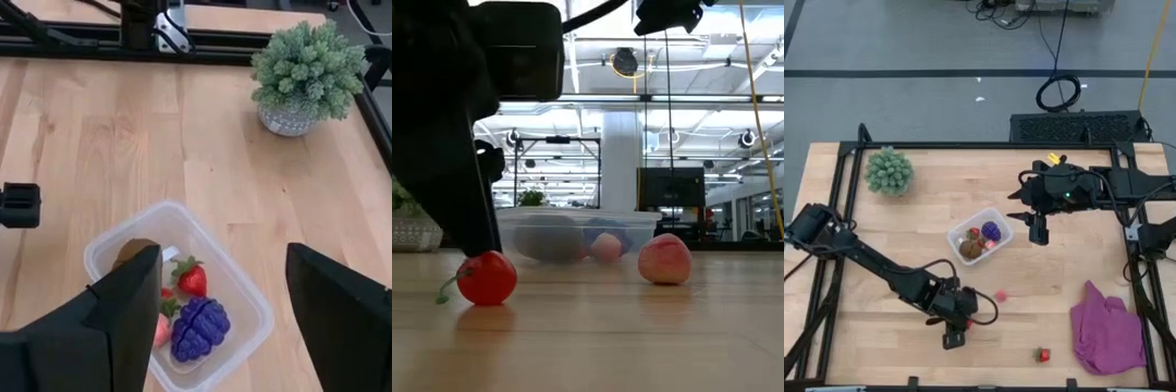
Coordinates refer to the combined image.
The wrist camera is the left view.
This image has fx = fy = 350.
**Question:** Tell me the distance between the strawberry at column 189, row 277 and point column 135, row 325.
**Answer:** 0.293 metres

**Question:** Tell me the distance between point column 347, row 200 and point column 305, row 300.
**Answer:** 0.429 metres

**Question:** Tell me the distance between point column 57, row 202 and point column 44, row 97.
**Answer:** 0.187 metres

